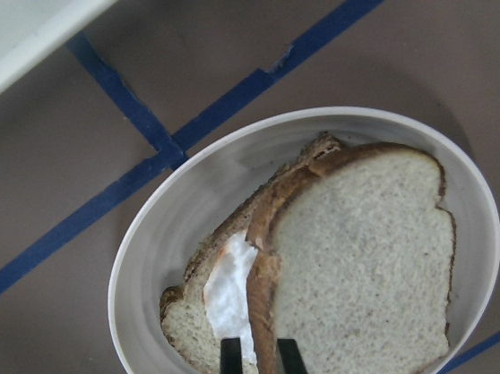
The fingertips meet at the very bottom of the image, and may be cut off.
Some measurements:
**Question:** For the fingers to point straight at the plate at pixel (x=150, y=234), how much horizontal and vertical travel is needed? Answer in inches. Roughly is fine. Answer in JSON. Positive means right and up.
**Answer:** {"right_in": -2, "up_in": 2}

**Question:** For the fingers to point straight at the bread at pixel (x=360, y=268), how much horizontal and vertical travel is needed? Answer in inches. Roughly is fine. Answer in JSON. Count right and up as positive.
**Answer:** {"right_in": 2, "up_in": 1}

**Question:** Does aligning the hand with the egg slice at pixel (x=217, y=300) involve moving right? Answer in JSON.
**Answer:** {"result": false}

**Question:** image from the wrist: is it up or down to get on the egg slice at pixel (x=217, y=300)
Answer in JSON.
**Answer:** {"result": "up"}

